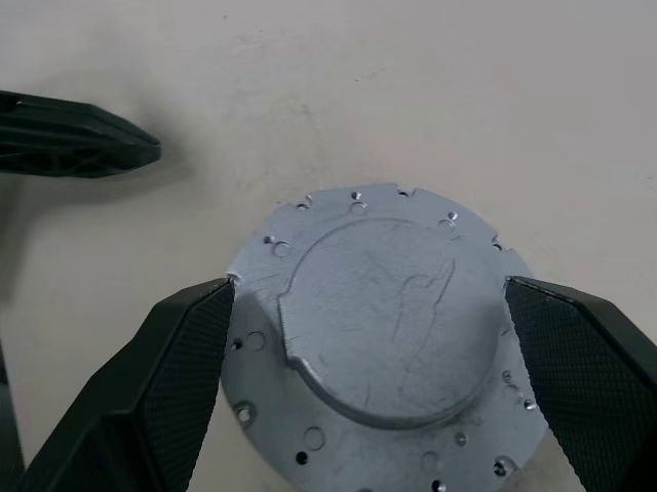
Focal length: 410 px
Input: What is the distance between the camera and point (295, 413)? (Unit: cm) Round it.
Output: 9 centimeters
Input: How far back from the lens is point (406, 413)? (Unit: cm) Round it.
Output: 9 centimeters
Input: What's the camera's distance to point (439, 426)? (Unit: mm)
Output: 97 millimeters
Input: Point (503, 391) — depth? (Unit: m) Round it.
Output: 0.10 meters
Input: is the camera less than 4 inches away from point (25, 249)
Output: No
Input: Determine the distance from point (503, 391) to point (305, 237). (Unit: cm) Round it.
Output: 7 centimeters
